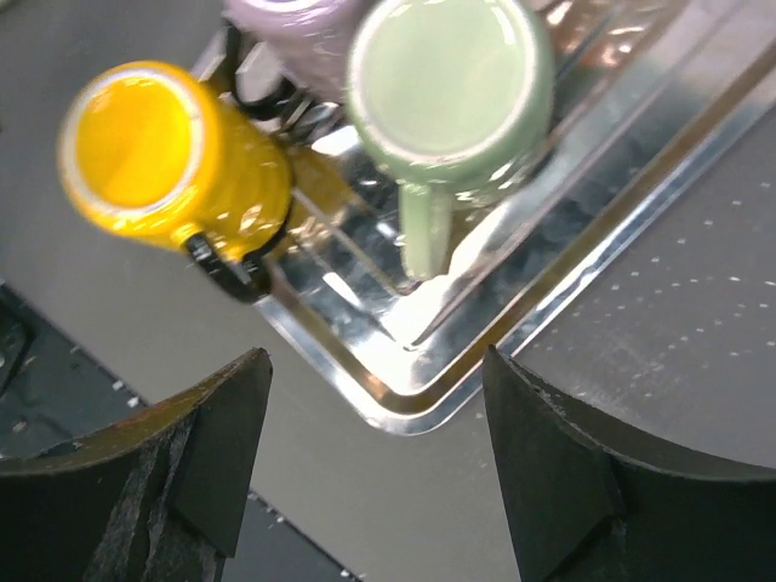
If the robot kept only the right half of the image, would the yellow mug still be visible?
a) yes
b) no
b)

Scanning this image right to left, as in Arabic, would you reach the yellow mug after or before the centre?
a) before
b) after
b)

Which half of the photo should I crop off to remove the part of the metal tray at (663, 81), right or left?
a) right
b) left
a)

